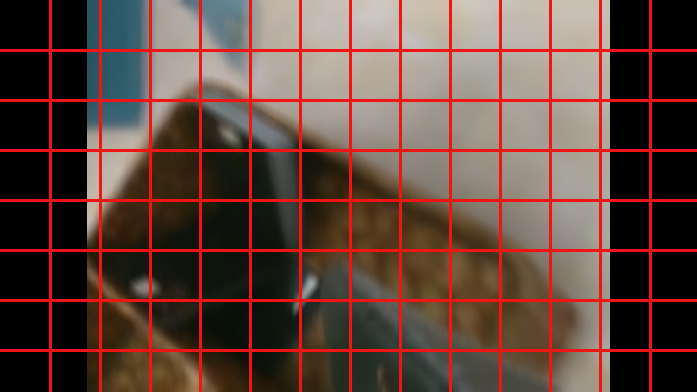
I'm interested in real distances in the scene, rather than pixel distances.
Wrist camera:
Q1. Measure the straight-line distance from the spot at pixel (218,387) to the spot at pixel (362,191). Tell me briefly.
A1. Around 134 millimeters, point to point.

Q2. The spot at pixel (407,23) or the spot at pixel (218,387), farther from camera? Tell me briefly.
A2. It's the spot at pixel (407,23).

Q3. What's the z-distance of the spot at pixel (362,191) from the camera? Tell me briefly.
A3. I'd say 398 millimeters.

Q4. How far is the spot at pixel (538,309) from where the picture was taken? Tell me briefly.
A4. Roughly 295 millimeters from the viewpoint.

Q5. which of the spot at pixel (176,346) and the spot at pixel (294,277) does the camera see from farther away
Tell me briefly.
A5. Looks like the spot at pixel (294,277).

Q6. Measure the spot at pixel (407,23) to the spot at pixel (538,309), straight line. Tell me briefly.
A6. That's roughly 188 millimeters.

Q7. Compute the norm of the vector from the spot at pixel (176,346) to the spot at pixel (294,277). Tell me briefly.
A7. Roughly 87 millimeters in a straight line.

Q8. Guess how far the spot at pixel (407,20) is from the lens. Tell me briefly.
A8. Maybe 423 millimeters.

